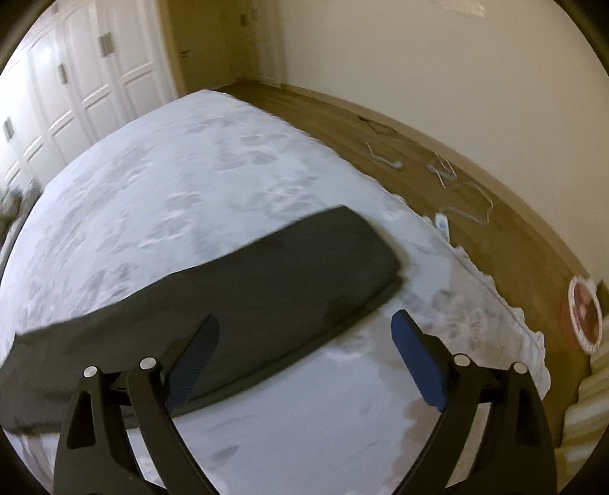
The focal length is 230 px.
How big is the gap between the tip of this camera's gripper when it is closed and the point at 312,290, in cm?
7.6

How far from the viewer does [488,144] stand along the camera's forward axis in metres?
0.864

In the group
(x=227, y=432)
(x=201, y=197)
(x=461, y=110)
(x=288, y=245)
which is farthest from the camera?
(x=461, y=110)

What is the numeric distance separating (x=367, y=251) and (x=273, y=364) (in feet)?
0.446

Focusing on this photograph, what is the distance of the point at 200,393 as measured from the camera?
15.1cm

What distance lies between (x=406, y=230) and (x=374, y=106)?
162.8 cm

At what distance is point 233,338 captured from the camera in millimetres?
183

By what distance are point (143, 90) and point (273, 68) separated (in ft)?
5.639

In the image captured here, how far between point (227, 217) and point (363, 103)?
1.741 m

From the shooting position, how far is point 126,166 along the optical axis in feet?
1.583

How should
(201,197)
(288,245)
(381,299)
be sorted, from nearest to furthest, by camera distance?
(381,299)
(288,245)
(201,197)

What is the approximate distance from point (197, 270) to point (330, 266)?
0.457 feet

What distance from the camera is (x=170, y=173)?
15.46 inches

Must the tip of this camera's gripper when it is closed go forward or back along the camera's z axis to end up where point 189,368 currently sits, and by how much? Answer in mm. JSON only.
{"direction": "back", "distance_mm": 54}

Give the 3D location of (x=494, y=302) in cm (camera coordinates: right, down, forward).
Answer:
(20.5, 5.9, 18.8)

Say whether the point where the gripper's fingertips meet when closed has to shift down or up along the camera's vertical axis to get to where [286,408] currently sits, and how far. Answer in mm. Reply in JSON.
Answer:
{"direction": "down", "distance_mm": 83}

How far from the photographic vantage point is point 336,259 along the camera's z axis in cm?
22.3

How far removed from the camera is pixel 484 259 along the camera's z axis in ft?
2.468

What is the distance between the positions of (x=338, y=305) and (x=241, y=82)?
429.1 cm

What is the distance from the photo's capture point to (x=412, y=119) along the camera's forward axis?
1237 mm

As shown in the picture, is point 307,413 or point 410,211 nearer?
point 307,413

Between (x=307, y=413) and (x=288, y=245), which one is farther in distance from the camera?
(x=288, y=245)

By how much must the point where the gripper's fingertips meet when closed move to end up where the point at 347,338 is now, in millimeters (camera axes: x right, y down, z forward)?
(33, 37, 49)

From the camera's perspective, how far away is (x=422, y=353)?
7.6 centimetres

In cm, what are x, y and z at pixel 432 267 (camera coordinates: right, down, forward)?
(13.5, 2.0, 22.2)

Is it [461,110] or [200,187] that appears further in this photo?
[461,110]

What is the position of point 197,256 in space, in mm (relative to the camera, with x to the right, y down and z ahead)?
(-122, 10, 247)
